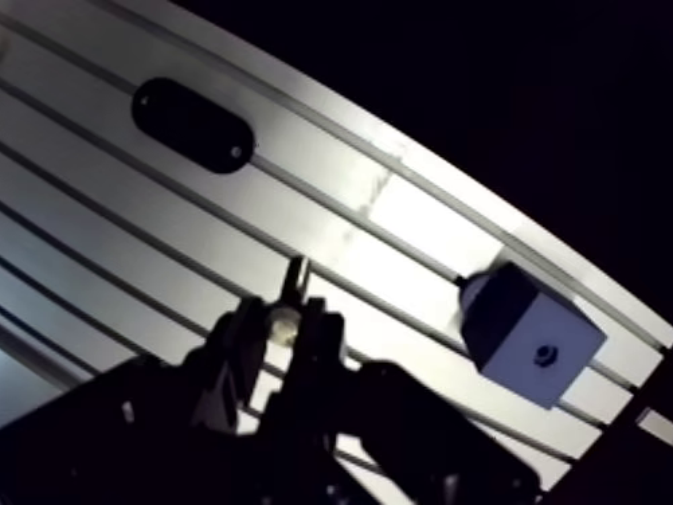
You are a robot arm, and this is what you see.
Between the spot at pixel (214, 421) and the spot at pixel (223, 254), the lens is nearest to the spot at pixel (214, 421).
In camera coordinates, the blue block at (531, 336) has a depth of 344 mm.
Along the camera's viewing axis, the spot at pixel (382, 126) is 371 mm out.
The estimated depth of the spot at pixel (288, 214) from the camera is 392 mm.
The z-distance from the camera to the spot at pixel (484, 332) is 375 mm.
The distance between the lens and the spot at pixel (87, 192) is 388 mm.
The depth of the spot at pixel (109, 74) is 366 mm.
